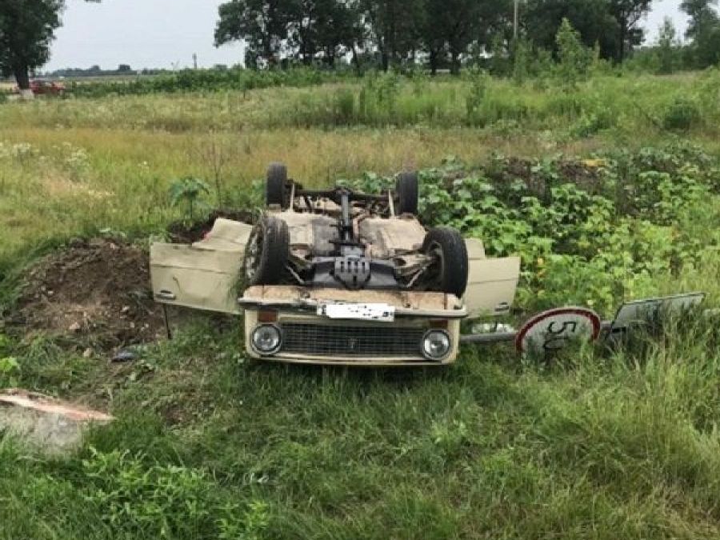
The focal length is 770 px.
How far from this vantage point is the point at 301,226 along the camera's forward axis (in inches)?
227

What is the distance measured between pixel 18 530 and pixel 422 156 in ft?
31.0

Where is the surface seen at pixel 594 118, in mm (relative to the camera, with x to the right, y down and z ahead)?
(4796, -3100, 15611)

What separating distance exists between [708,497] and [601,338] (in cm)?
166

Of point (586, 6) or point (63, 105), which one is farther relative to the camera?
point (586, 6)

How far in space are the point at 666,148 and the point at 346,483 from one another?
952 cm

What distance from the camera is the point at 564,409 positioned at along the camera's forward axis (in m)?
4.05

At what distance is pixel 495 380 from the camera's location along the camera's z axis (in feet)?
15.3

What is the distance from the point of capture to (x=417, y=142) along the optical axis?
13712mm

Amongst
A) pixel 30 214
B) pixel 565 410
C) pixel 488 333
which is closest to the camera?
pixel 565 410

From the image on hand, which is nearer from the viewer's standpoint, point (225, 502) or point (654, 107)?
point (225, 502)

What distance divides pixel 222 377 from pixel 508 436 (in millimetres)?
1755

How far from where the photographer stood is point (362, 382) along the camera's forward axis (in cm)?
467

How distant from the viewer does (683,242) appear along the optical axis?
7.06m

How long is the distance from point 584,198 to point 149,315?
507 centimetres

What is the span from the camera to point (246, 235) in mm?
6662

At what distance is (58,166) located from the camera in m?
10.9

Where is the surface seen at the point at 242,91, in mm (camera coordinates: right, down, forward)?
(-5011, -7581, 32430)

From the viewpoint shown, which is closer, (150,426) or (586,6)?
(150,426)

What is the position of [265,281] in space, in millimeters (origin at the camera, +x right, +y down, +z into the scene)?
(-586, 69, 4744)

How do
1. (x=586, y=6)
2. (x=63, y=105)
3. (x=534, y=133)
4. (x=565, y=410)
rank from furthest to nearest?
(x=586, y=6), (x=63, y=105), (x=534, y=133), (x=565, y=410)

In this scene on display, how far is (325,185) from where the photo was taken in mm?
9782

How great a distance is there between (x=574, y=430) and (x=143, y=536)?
85.0 inches
